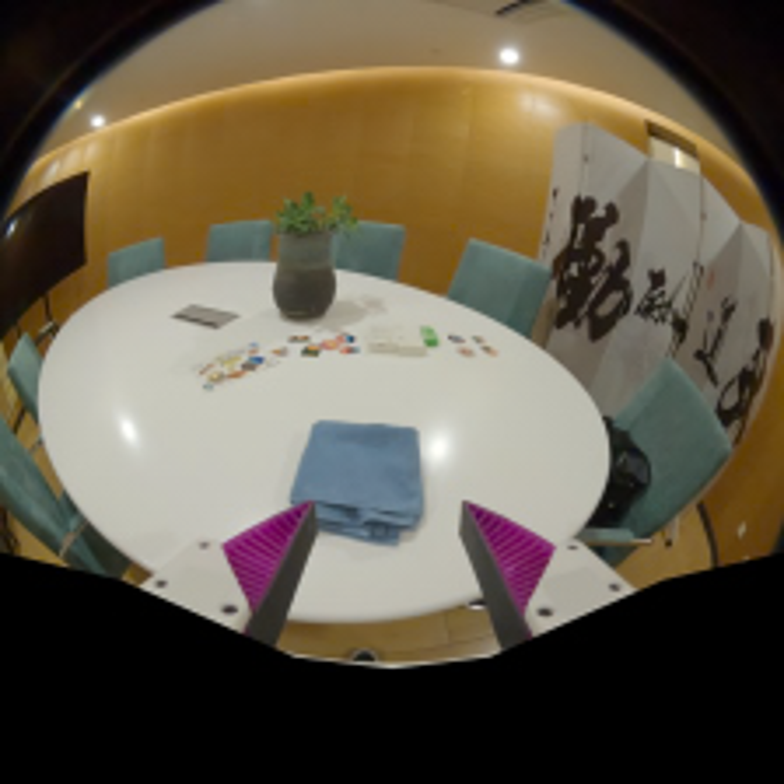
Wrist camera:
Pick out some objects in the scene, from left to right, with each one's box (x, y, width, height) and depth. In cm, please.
1. gray notebook: [172, 304, 66, 25], 91.3 cm
2. teal chair: [206, 220, 67, 42], 165.0 cm
3. dark gray vase: [273, 231, 63, 87], 82.1 cm
4. green plant: [276, 192, 81, 42], 72.1 cm
5. folded blue cloth: [290, 420, 134, 126], 43.1 cm
6. teal chair: [332, 220, 74, 60], 164.7 cm
7. teal chair: [448, 238, 102, 98], 138.6 cm
8. black backpack: [588, 416, 63, 112], 67.5 cm

